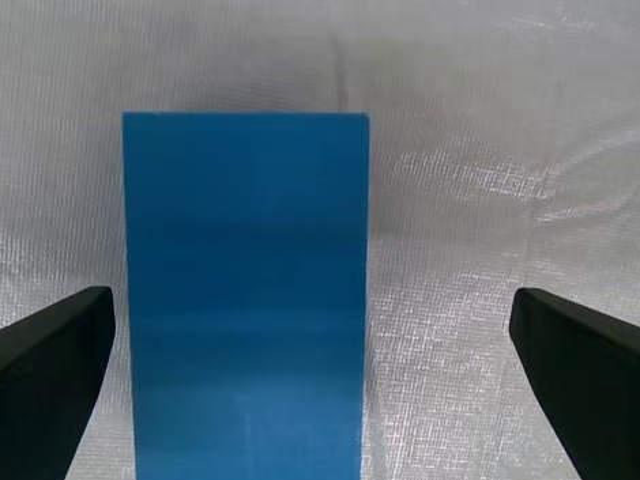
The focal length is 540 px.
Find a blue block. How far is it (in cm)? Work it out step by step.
Pixel: (243, 328)
Endpoints: (130, 328), (365, 328)
Size in pixels = 365 - 130 = 235 px
Actual size ≈ 3.9 cm
Distance = focal length × actual size / size in pixels = 540 × 3.9 / 235 = 9.0 cm
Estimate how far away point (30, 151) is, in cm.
11.9
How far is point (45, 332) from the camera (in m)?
0.082
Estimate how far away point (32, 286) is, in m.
0.122
